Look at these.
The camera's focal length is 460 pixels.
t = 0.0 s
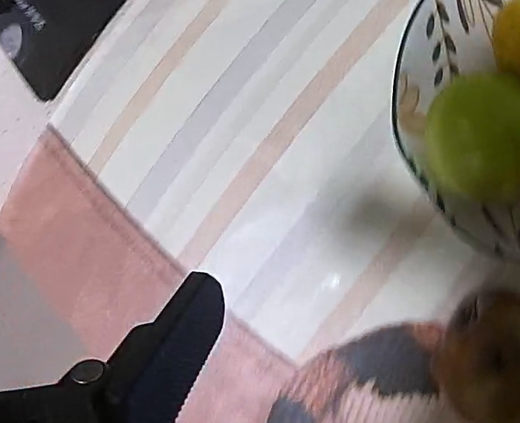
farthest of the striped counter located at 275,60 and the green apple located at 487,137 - the striped counter
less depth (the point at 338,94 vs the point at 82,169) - the point at 338,94
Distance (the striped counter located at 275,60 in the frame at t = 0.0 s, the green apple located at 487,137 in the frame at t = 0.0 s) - 13cm
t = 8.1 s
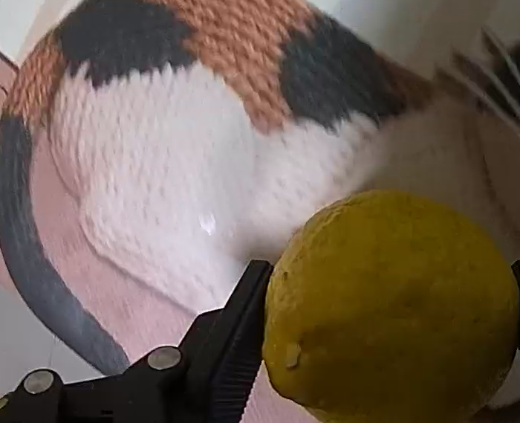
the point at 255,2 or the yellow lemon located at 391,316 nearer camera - the yellow lemon located at 391,316
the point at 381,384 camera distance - 8cm
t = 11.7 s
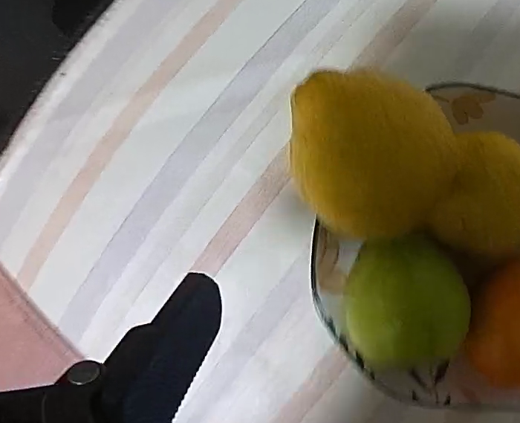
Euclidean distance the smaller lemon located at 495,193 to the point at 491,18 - 13cm
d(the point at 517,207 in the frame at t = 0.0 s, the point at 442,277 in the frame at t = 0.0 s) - 5cm
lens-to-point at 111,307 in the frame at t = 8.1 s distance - 17cm
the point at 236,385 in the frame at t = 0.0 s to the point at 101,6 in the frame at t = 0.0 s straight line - 25cm
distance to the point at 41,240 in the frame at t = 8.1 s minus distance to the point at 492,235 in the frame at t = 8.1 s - 4cm
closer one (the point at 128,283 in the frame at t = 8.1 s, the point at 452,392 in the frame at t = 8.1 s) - the point at 452,392 in the frame at t = 8.1 s
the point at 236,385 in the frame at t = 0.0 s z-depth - 24cm
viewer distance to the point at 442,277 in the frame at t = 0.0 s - 21cm
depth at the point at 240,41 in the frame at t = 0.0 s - 25cm
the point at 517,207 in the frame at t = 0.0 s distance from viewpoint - 19cm
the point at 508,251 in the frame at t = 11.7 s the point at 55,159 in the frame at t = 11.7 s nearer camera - the point at 508,251 in the frame at t = 11.7 s
